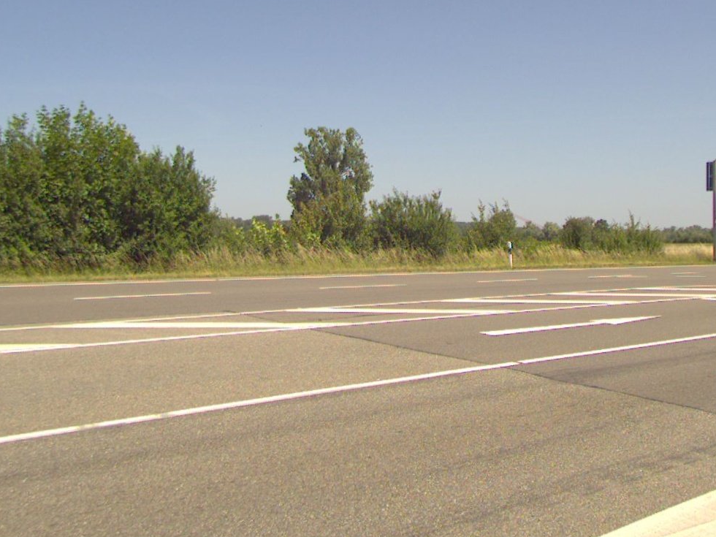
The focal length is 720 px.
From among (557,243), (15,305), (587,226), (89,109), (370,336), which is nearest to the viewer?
(370,336)

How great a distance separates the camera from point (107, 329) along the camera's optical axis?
9783 mm

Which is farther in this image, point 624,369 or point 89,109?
point 89,109

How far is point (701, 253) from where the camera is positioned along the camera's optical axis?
44.9 meters

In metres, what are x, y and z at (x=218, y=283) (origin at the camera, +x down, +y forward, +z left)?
(0.34, 16.76, 3.24)

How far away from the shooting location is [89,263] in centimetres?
2148

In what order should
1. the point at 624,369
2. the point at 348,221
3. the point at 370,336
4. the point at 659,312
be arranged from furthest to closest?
the point at 348,221
the point at 659,312
the point at 370,336
the point at 624,369

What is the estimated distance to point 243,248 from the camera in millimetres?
23834

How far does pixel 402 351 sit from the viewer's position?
8.50m

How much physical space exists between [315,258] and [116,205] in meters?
7.45

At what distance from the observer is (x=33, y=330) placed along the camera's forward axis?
31.0ft

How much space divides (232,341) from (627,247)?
121 ft

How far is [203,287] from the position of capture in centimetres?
1564

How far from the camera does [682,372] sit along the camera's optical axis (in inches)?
302

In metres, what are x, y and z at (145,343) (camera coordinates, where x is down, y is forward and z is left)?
(0.87, 8.77, 2.58)

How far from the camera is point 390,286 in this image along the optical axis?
17.1 metres

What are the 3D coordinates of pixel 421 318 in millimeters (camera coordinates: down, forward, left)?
(764, 11641, -1016)

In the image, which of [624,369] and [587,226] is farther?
[587,226]

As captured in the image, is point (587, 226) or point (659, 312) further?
point (587, 226)

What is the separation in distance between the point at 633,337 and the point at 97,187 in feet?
54.5

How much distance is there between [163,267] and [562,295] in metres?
11.9

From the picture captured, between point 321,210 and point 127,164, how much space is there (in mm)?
10813

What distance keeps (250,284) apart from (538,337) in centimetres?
841
